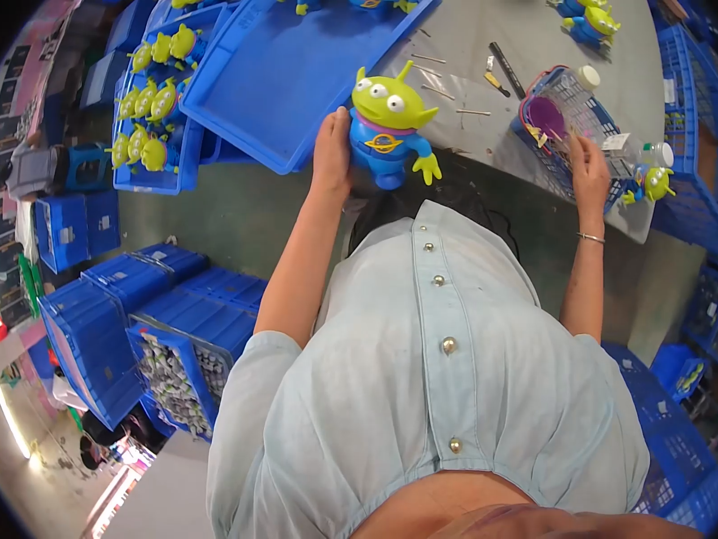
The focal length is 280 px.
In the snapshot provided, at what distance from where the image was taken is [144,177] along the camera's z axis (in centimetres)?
64.6

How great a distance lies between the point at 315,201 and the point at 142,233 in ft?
6.751

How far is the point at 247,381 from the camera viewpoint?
23.9 centimetres

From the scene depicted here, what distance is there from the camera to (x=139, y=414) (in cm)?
153.7

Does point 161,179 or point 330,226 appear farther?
point 161,179

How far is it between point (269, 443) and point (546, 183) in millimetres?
631

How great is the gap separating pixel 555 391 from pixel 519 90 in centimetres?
58.0

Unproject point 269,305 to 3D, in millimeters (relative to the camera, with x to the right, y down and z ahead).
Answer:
(-114, 45, 338)

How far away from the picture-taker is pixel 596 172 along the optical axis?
27.4cm

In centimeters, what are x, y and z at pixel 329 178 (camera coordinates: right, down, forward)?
(-3.8, -11.4, 33.4)

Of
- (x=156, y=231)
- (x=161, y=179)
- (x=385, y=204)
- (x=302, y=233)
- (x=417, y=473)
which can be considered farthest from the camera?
(x=156, y=231)

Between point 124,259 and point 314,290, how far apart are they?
1.528 m

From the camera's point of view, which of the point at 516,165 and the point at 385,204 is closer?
the point at 385,204

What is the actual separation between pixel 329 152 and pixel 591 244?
0.395m

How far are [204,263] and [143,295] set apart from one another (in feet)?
1.489

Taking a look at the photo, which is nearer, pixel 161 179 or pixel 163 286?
pixel 161 179

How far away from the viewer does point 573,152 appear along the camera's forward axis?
0.283 meters

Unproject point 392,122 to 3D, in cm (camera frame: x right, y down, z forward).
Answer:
(3.4, -16.2, 27.3)

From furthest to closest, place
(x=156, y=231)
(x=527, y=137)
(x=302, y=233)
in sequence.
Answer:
(x=156, y=231) → (x=527, y=137) → (x=302, y=233)

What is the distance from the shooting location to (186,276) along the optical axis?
1.295 m

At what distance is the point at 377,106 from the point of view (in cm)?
26.1

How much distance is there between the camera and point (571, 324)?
1.004ft

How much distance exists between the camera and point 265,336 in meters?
0.312
